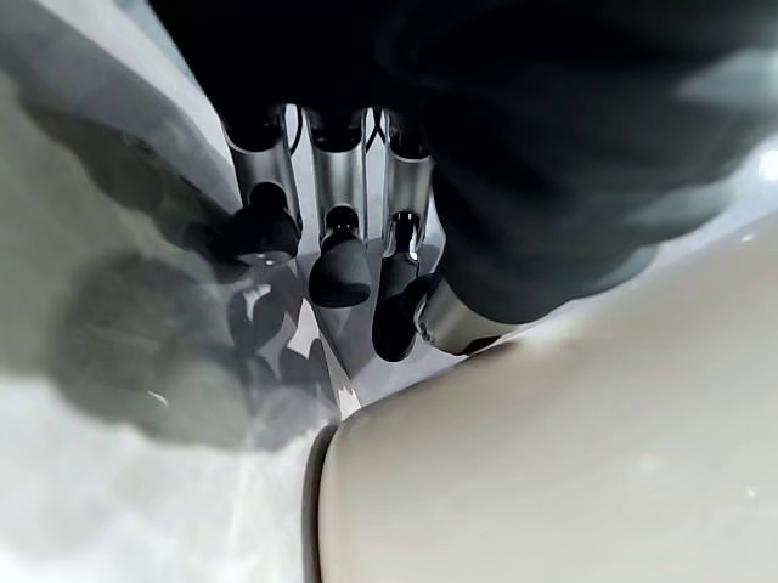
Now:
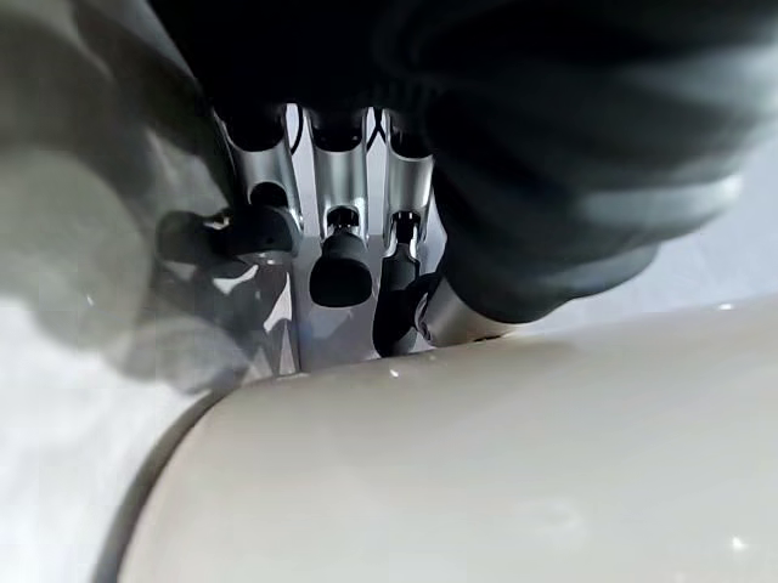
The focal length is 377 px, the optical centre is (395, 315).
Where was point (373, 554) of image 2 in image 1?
out of view
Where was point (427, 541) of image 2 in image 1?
out of view
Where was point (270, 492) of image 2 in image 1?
out of view
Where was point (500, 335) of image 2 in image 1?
on the gripper
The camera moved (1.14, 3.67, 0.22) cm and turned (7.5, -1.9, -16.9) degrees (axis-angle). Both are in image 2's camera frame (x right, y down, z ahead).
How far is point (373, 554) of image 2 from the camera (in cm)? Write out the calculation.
Same point in image 1: out of view, so can't triangulate
Depth by eye ~ 5.5 cm
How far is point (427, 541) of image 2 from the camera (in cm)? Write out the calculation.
Same point in image 1: out of view, so can't triangulate
Depth by eye ~ 5.4 cm
